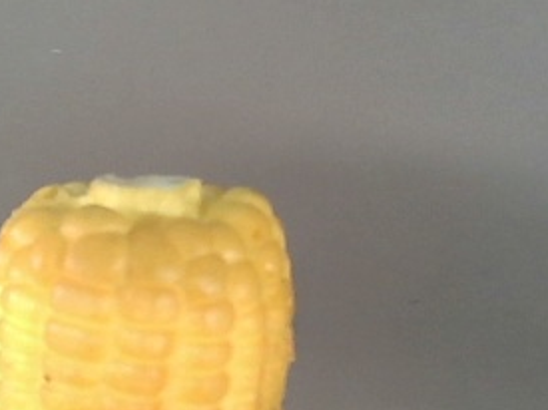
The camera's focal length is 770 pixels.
Which one is closer to the lens, the spot at pixel <180, 281> or the spot at pixel <399, 211>, in this image? The spot at pixel <180, 281>.
Which one is closer to the lens, the spot at pixel <46, 42> or the corn at <136, 405>, in this image? The corn at <136, 405>.
Distance between the spot at pixel <46, 42> and the spot at pixel <116, 18> please 4.4 cm.
